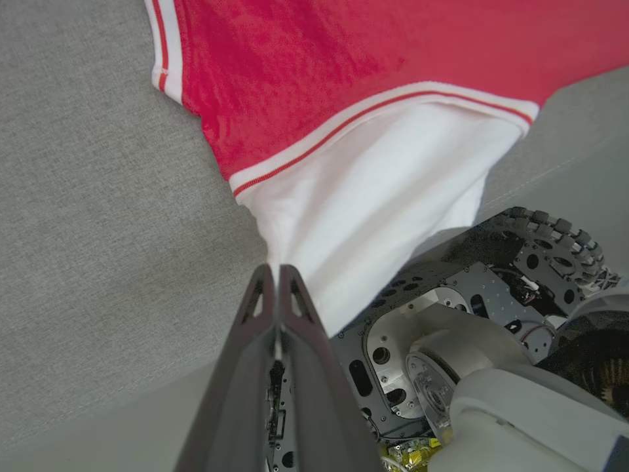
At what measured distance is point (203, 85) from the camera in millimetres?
181

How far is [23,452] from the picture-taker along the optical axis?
6.58 inches

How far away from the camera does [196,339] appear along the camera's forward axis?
20.0 centimetres

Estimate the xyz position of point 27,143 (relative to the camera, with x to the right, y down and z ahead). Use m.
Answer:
(-0.157, -0.051, 0.159)

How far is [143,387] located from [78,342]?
0.161 feet

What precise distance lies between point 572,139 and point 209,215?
32.9 cm

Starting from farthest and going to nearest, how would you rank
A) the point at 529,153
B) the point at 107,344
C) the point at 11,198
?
the point at 529,153, the point at 107,344, the point at 11,198

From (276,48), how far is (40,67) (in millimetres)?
131

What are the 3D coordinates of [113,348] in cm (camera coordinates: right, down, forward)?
(-12.5, 7.0, 18.4)

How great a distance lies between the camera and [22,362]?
166 mm

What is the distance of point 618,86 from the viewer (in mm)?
320

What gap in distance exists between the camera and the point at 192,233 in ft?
0.631

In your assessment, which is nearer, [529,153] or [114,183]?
[114,183]

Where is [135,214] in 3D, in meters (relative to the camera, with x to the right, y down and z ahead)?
(-0.106, -0.013, 0.180)

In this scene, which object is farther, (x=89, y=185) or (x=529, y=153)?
(x=529, y=153)

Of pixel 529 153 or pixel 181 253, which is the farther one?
pixel 529 153

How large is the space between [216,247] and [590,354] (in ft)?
1.007

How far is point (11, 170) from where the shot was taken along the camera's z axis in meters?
0.157

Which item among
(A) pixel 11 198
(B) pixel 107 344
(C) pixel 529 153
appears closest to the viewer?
(A) pixel 11 198

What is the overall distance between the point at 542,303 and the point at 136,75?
0.632 m

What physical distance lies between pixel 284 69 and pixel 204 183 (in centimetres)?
8.3

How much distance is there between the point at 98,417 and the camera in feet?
0.598

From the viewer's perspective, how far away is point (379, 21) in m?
0.193
